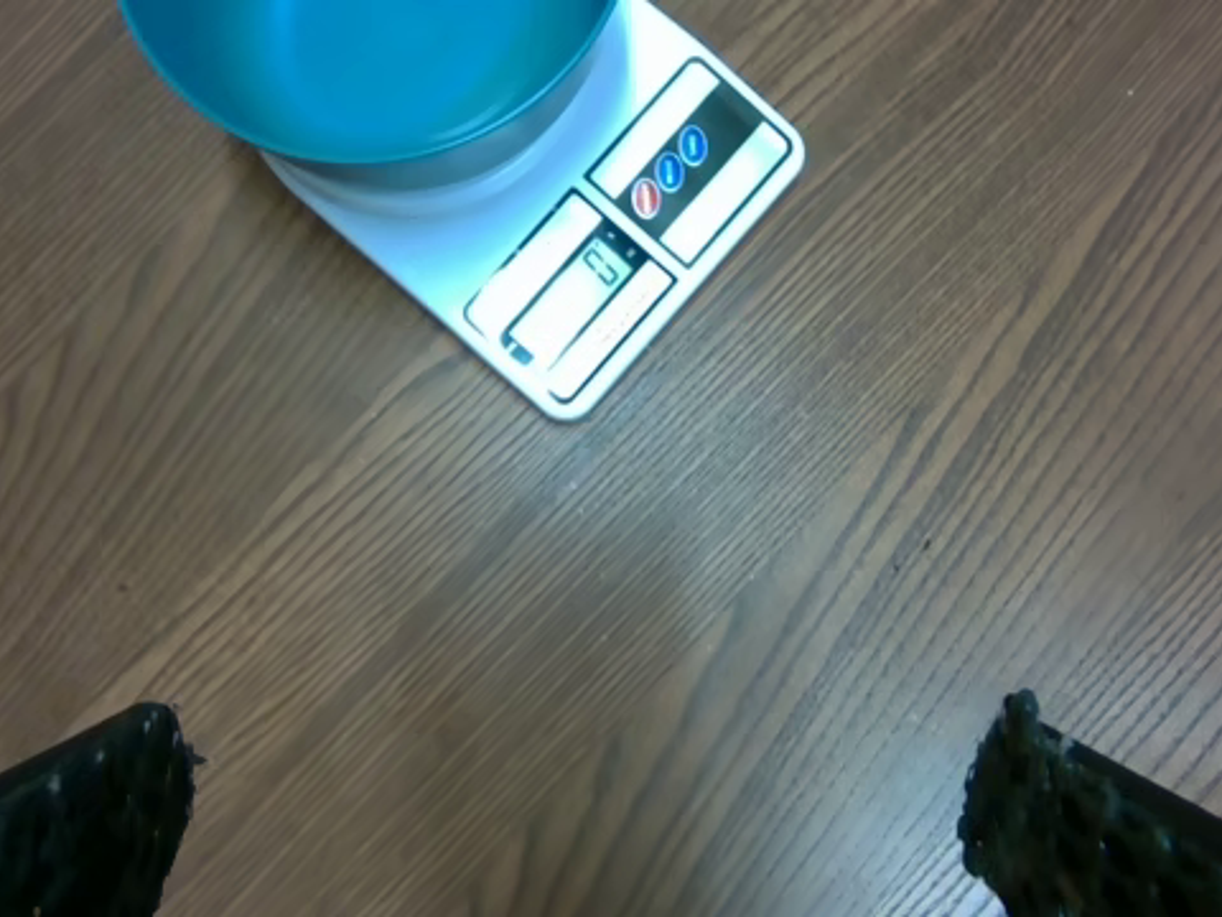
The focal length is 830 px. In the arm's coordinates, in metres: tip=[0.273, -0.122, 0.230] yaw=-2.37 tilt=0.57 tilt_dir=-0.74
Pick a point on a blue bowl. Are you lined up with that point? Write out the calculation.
Blue bowl: pixel (344, 80)
Where the gripper would land: (613, 614)
Error right in the picture ≈ -0.103 m
Error up in the picture ≈ 0.204 m
Picture right, in the arm's axes = (cos(yaw), sin(yaw)) = (cos(-2.37), sin(-2.37)) = (-0.717, -0.697)
Picture up, in the arm's axes = (-sin(yaw), cos(yaw)) = (0.697, -0.717)
Move = error right × picture right + error up × picture up = -0.103 × (-0.717, -0.697) + 0.204 × (0.697, -0.717) = (0.216, -0.074) m
New position = tip + move = (0.273, -0.122) + (0.216, -0.074) = (0.489, -0.196) m
Distance to move = √(0.216² + (-0.074)²) = 0.228 m
Lined up (within 0.02 m)? 0.228 ≥ 0.02, so no
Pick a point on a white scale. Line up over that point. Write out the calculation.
White scale: pixel (553, 253)
Where the gripper would land: (613, 614)
Error right in the picture ≈ -0.023 m
Error up in the picture ≈ 0.141 m
Picture right, in the arm's axes = (cos(yaw), sin(yaw)) = (cos(-2.37), sin(-2.37)) = (-0.717, -0.697)
Picture up, in the arm's axes = (-sin(yaw), cos(yaw)) = (0.697, -0.717)
Move = error right × picture right + error up × picture up = -0.023 × (-0.717, -0.697) + 0.141 × (0.697, -0.717) = (0.115, -0.085) m
New position = tip + move = (0.273, -0.122) + (0.115, -0.085) = (0.388, -0.207) m
Distance to move = √(0.115² + (-0.085)²) = 0.143 m
Lined up already (within 0.02 m)? 0.143 ≥ 0.02, so no
